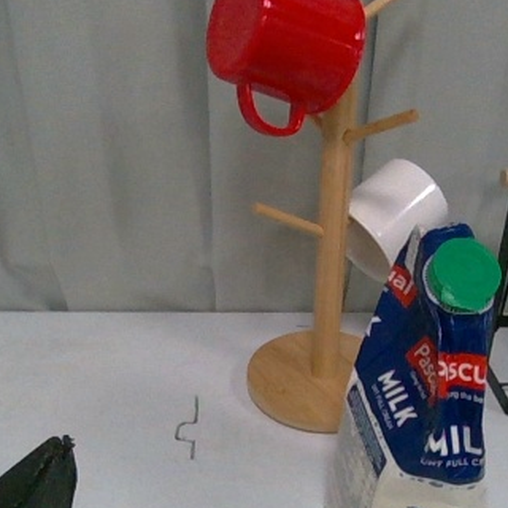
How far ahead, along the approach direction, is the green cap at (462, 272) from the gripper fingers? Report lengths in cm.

Something like 15.9 cm.

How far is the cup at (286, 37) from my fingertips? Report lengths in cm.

My estimate: 28.0 cm.

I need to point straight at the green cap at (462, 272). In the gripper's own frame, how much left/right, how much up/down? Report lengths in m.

The in-plane displacement from the gripper axis to the green cap at (462, 272) amounts to 0.075 m right and 0.049 m down.

